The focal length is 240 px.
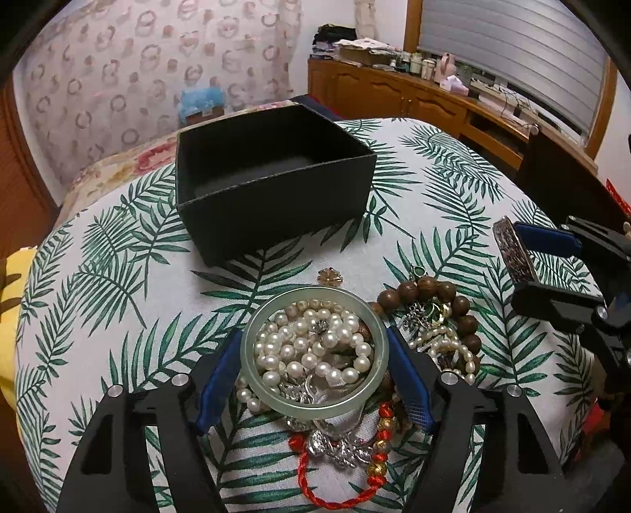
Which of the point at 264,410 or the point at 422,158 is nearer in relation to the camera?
the point at 264,410

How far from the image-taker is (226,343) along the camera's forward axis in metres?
0.10

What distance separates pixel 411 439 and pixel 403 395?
0.04 meters

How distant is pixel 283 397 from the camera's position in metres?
0.10

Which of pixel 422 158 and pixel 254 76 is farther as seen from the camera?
pixel 254 76

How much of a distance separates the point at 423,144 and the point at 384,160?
0.333 ft

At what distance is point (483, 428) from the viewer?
9.5 cm

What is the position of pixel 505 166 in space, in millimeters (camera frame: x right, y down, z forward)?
(969, -521, 874)

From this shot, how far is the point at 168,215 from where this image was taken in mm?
189

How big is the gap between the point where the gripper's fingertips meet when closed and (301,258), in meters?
0.05

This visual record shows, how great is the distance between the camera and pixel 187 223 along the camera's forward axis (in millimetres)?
119

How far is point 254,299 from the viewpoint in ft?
0.47

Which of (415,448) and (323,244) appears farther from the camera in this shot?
(323,244)

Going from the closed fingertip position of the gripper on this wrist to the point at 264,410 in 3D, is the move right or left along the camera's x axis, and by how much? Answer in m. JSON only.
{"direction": "left", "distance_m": 0.026}

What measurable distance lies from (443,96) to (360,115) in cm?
69.0

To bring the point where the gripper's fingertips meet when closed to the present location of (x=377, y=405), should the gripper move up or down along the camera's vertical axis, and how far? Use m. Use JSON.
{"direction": "down", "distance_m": 0.037}

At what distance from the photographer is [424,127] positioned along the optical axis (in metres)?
0.34

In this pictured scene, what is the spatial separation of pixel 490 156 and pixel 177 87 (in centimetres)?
214.9

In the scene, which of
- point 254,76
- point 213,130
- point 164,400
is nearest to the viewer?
point 164,400

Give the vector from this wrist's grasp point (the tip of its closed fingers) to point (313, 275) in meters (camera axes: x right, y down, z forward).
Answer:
(-0.001, -0.030, 0.026)

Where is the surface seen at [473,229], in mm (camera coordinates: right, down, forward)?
(147, -36, 191)

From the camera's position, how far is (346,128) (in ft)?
0.96

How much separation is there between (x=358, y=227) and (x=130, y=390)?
19.8cm

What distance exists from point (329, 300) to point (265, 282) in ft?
0.15

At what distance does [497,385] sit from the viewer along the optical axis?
0.361 feet

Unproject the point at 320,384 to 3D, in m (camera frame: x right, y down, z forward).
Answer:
(0.003, 0.056, 0.108)

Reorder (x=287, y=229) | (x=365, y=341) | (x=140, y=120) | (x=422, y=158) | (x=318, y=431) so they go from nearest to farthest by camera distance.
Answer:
1. (x=318, y=431)
2. (x=365, y=341)
3. (x=287, y=229)
4. (x=422, y=158)
5. (x=140, y=120)
